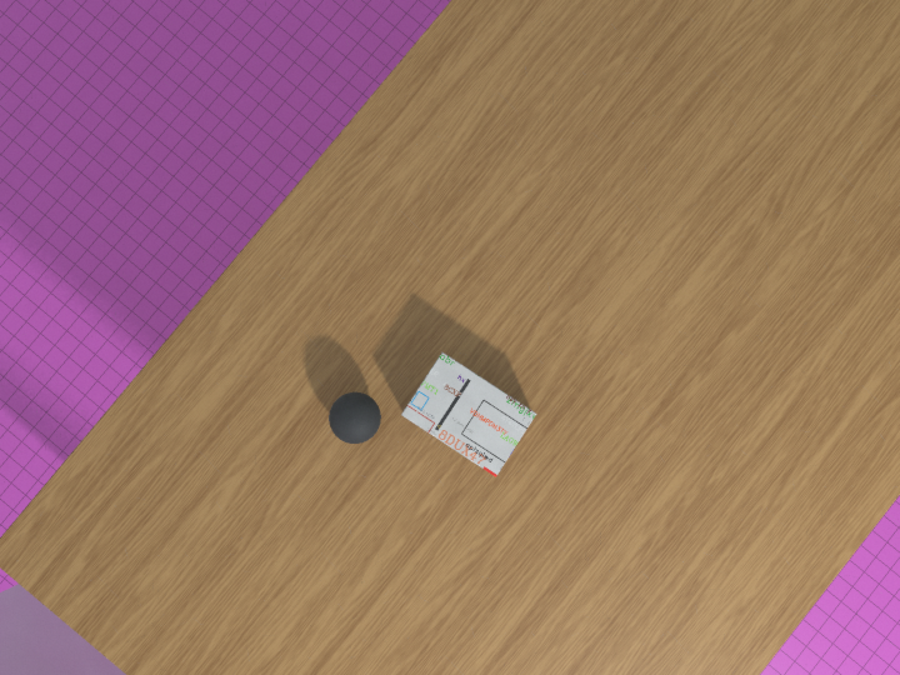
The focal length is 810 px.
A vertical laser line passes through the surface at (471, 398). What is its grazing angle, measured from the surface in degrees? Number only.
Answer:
90
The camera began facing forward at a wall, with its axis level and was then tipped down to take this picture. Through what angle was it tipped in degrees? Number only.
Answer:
87
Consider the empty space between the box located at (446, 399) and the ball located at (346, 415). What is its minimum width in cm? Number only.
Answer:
2.3
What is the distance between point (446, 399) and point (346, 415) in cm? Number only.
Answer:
10.8
